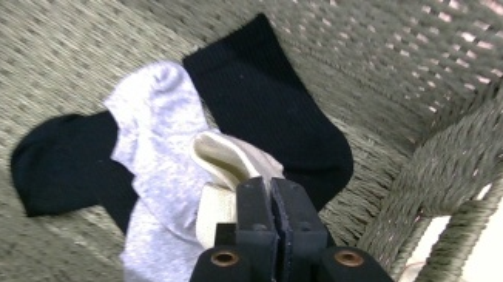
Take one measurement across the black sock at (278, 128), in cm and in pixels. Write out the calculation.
Physical span ≈ 14.8 cm
Edge pixels: (220, 40), (327, 200)
Span in the image = √((327 − 220)² + (200 − 40)²) = 192 px
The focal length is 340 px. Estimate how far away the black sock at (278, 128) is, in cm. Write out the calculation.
Depth = focal length × physical span / span in the image = 340 × 14.8 / 192 = 26.2 cm
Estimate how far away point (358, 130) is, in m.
0.26
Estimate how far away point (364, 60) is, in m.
0.24
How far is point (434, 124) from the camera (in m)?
0.24
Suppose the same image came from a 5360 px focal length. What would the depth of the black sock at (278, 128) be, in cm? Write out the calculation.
Depth = focal length × physical span / span in the image = 5360 × 14.8 / 192 = 413.2 cm
